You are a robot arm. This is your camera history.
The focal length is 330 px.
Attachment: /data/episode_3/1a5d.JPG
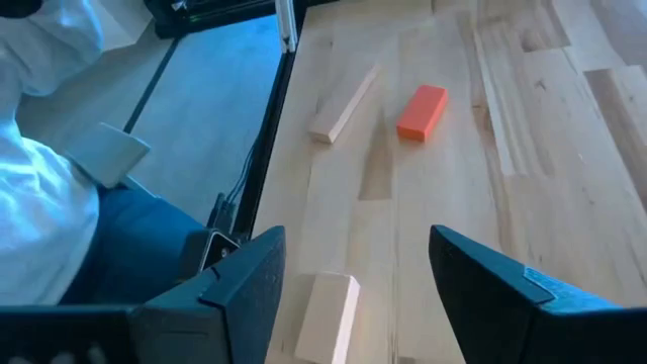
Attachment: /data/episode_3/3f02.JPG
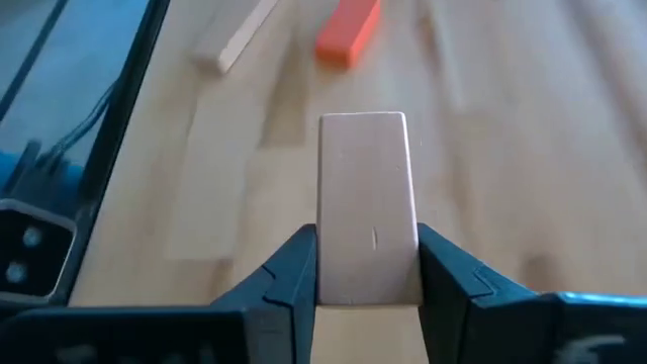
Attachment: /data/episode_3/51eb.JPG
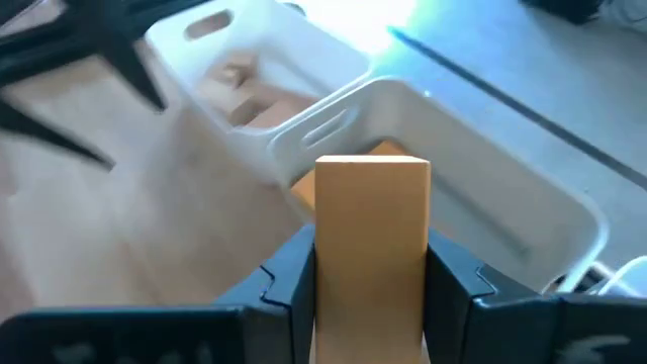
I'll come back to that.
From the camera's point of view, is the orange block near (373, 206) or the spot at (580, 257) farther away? the spot at (580, 257)
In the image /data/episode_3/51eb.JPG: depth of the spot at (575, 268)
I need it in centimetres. about 20.0 cm
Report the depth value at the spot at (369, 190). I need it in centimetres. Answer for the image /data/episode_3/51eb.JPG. about 8.3 cm
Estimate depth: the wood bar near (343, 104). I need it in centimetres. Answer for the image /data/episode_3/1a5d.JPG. about 36.4 cm
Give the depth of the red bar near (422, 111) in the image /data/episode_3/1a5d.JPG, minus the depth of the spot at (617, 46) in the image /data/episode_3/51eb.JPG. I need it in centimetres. -163.8 cm
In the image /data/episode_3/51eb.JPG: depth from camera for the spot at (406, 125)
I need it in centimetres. about 30.5 cm
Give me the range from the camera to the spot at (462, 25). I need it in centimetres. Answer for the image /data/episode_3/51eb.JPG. about 205.2 cm
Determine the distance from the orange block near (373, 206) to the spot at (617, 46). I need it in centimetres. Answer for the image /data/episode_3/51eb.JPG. about 267.6 cm
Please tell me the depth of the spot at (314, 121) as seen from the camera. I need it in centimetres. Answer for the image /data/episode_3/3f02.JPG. about 21.3 cm
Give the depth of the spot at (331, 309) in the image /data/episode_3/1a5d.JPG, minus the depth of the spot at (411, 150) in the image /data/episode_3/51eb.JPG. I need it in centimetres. -8.4 cm
